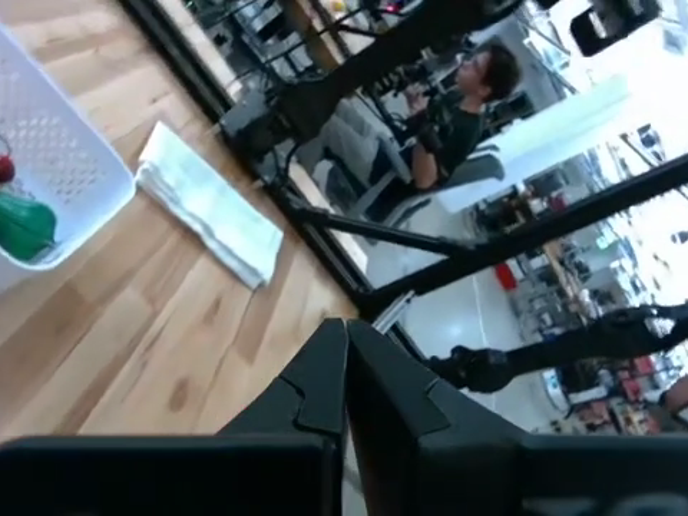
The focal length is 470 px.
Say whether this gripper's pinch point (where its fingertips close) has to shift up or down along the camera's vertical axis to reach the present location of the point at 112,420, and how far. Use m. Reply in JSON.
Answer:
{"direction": "down", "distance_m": 0.116}

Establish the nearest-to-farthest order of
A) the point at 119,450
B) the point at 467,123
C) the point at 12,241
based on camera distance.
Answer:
the point at 119,450
the point at 12,241
the point at 467,123

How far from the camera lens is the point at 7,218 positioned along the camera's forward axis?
0.326 meters

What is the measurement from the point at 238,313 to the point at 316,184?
1.435 feet

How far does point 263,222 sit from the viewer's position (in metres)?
0.682

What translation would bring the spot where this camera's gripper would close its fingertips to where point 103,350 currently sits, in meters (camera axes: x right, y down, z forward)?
(-0.213, 0.061, 0.282)

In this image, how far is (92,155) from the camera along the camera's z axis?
0.383 metres

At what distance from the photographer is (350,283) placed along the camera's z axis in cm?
85.8

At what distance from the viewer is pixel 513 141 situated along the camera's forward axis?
173.03 inches

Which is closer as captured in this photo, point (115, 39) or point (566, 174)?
point (115, 39)

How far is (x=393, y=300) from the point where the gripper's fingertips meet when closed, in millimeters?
744

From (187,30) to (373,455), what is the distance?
81.6 cm

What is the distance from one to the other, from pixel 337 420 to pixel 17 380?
0.361 m

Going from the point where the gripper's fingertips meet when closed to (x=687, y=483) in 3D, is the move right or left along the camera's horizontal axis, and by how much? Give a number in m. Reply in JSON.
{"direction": "right", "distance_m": 0.025}

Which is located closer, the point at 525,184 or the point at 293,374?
the point at 293,374

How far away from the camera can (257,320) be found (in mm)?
600

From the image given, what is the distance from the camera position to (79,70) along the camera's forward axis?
50.7 centimetres

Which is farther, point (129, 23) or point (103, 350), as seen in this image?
point (129, 23)

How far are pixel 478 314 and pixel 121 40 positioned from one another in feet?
15.979

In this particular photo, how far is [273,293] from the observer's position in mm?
655

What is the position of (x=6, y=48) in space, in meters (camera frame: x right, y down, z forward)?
(-0.264, -0.165, 0.343)

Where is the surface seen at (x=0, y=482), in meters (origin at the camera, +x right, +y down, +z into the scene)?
(-0.025, 0.017, 0.032)

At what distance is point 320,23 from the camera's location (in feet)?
5.269

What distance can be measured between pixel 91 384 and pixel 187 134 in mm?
391

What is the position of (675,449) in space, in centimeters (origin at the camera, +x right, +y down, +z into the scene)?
(2.5, 1.5, 3.7)

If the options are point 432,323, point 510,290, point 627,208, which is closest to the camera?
point 627,208

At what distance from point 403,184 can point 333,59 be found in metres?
0.657
